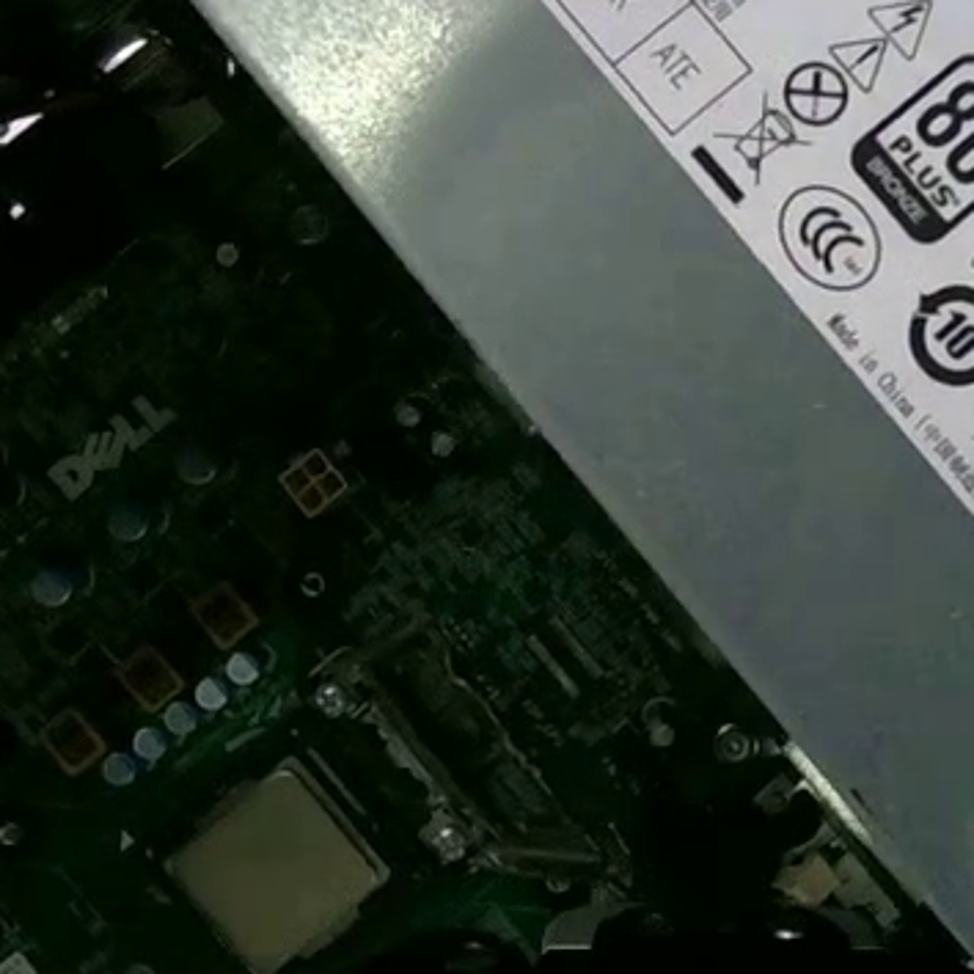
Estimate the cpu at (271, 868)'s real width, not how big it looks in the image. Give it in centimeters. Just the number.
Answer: 3.3
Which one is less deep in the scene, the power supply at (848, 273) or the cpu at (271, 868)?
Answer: power supply
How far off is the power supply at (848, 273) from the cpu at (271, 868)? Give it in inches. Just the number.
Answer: 7.2
